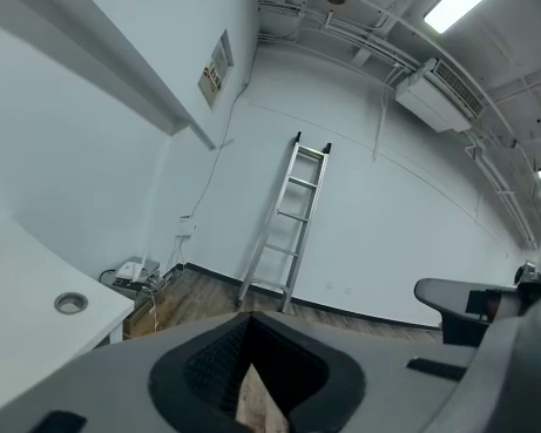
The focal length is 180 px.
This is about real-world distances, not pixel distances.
point x=362, y=242–point x=142, y=212 distance - 2.37 m
closest between point x=142, y=212 and point x=387, y=187 - point x=142, y=212
estimated depth of point x=362, y=242 - 2.14 m
camera-to-point x=276, y=69 distance - 1.91 m
range to point x=293, y=197 - 2.04 m
estimated depth of point x=223, y=176 - 1.94 m
